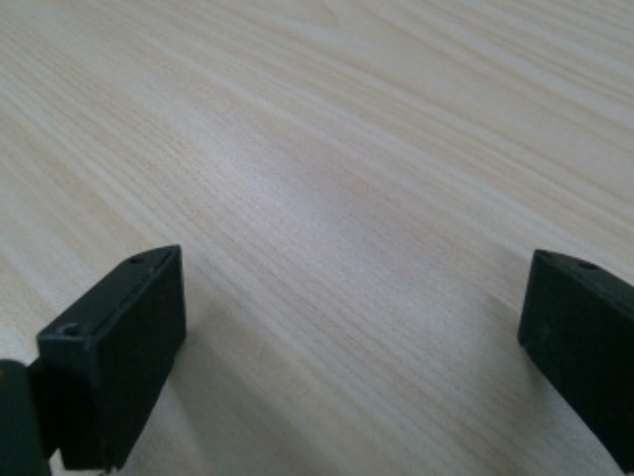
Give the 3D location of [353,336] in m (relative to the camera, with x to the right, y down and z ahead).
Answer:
(0.009, 0.025, 0.111)

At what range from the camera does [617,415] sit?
6.7 centimetres

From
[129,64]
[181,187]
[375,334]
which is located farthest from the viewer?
[129,64]

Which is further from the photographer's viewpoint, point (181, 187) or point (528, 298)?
point (181, 187)

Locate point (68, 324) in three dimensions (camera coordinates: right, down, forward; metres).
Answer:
(-0.035, 0.012, 0.060)

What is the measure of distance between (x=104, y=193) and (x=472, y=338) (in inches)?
4.50

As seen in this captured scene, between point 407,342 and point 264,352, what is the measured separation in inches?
1.43

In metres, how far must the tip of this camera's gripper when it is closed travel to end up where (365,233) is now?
0.02

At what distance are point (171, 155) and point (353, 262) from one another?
6.8 cm

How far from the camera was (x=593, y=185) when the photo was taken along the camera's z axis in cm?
13.1

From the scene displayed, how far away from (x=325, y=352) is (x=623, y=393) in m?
0.06

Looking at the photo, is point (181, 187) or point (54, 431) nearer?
point (54, 431)

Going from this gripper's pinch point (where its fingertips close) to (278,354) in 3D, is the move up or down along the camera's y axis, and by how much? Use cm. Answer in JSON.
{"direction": "down", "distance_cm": 2.3}

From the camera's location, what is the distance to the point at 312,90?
0.15 meters

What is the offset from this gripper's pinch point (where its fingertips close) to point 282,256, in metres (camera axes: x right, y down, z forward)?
(-0.017, -0.001, 0.009)

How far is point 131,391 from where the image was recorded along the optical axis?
2.71 inches

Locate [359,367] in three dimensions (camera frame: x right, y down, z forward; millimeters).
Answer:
(11, 32, 107)

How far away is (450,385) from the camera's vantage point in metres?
0.10

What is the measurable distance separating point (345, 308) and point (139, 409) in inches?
2.26

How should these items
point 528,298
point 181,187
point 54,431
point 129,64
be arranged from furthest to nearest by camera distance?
point 129,64 → point 181,187 → point 528,298 → point 54,431

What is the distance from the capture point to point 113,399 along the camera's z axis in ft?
0.21

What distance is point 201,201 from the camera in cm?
12.9

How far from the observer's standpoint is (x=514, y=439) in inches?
3.94

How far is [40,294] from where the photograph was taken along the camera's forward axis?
11.6cm

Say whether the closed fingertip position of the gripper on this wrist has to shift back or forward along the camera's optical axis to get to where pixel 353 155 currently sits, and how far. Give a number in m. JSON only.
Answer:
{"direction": "forward", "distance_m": 0.025}

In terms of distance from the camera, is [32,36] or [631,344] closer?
[631,344]

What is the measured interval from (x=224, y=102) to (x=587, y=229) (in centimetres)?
12.1
